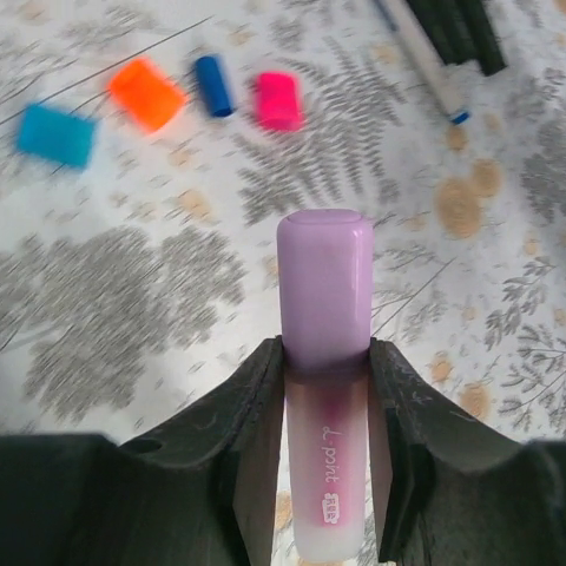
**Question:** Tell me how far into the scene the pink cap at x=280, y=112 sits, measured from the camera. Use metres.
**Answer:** 0.297 m

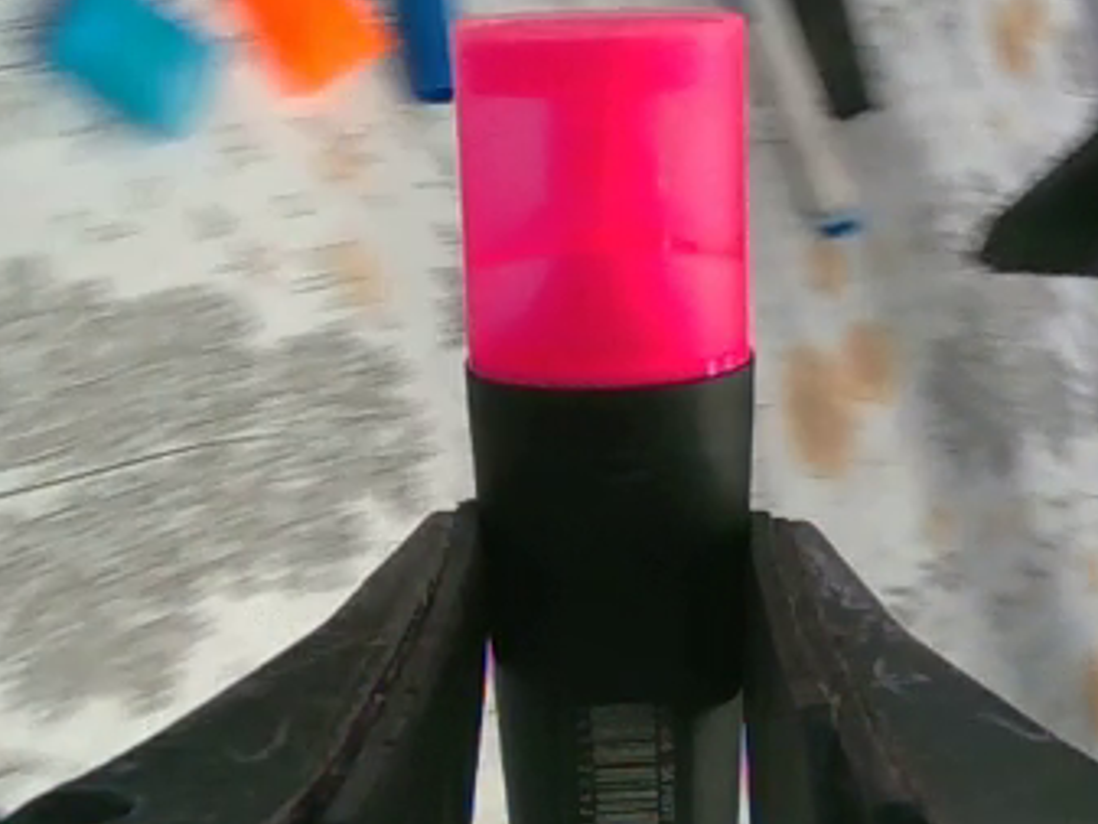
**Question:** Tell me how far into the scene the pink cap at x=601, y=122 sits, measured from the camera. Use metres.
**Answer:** 0.120 m

